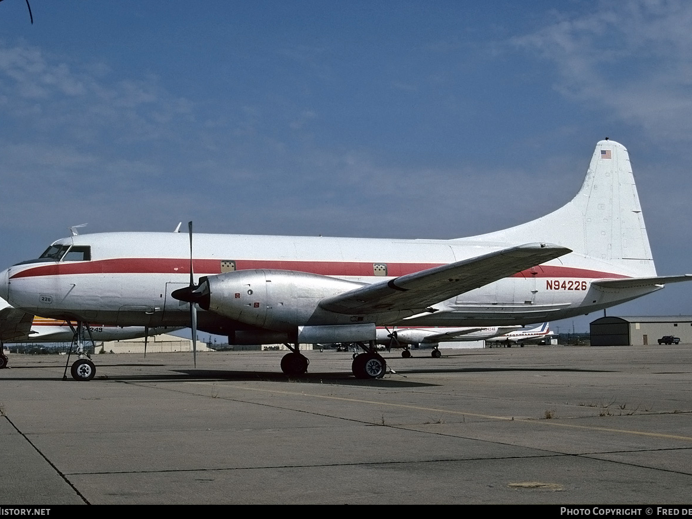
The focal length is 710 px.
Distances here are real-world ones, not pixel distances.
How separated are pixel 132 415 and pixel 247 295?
7.35m

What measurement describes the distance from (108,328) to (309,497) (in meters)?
38.2

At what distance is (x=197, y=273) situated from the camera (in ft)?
63.6

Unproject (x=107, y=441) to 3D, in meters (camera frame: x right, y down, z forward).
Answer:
(-2.50, 1.91, 7.45)

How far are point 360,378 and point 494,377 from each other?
3.97 metres

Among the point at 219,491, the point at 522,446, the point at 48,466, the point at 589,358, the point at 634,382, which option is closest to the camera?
the point at 219,491

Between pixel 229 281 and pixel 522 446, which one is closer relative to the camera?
pixel 522 446

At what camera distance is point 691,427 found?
845 centimetres

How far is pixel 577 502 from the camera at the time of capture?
4.59 m

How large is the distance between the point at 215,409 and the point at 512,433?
491cm

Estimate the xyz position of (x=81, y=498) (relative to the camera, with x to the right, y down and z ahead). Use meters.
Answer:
(-1.74, 1.58, 4.71)

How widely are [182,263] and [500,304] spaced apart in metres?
9.88

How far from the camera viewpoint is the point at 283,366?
21.4 m

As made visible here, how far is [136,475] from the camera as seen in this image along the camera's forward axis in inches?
220

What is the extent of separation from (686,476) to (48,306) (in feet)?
55.0

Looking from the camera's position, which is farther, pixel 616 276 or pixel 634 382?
pixel 616 276

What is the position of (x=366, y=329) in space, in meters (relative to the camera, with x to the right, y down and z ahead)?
(0.54, 1.85, 18.57)

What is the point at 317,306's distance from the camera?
17.9 metres

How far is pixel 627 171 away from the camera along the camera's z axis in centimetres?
2555

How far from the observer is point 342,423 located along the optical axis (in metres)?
9.03

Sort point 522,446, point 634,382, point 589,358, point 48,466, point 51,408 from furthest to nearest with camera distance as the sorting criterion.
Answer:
1. point 589,358
2. point 634,382
3. point 51,408
4. point 522,446
5. point 48,466

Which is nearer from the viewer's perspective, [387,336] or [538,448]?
[538,448]

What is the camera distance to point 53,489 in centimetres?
500
